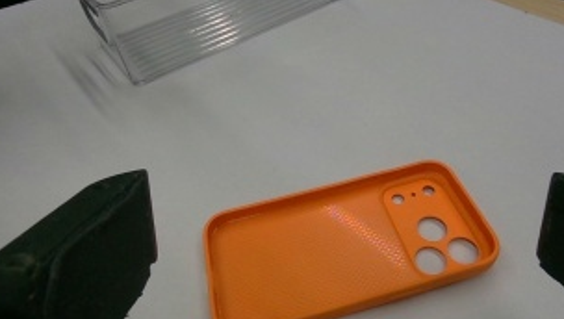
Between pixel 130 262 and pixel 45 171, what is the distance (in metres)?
0.255

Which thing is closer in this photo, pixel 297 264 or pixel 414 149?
pixel 297 264

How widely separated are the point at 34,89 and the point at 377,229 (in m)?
0.313

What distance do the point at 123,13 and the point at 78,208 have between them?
28.6 cm

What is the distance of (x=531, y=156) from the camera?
0.261 meters

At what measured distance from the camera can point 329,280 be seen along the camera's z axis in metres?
0.215

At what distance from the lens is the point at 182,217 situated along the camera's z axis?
25.4 centimetres

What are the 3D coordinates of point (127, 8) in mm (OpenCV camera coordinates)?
(-117, -115, 313)

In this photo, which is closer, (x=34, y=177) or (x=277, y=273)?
(x=277, y=273)

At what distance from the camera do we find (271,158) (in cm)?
28.1

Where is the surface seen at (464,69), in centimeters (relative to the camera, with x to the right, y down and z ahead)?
(15.5, -7.6, 33.0)

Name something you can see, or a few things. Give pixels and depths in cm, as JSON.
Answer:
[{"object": "case", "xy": [325, 262], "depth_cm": 22.2}]

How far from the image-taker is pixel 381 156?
0.273 meters

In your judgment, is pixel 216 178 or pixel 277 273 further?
pixel 216 178

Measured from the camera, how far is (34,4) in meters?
0.471

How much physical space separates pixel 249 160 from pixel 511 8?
31.7 centimetres

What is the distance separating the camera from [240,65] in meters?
0.359

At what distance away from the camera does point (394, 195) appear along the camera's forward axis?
24.7 centimetres
